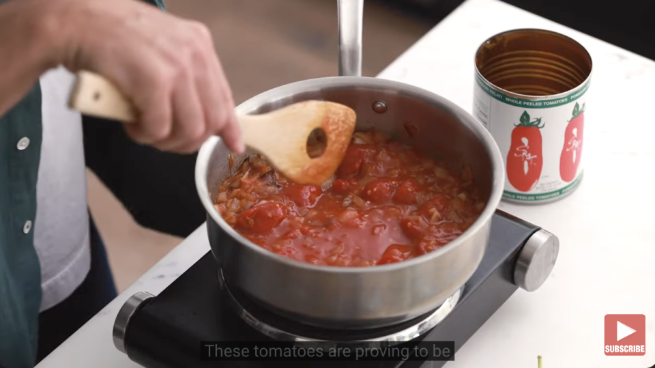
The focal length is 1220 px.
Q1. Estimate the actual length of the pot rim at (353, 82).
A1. Around 9.5 inches

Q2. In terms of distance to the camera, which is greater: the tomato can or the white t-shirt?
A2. The white t-shirt

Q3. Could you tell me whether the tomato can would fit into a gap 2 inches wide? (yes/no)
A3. No

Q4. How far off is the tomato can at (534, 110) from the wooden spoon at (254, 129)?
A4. Around 10.6 inches

